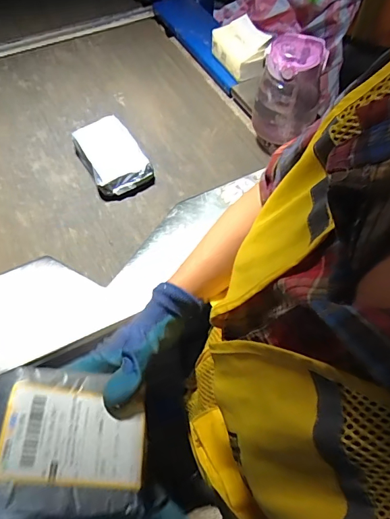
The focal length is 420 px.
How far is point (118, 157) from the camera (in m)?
0.746
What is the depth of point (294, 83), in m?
0.707
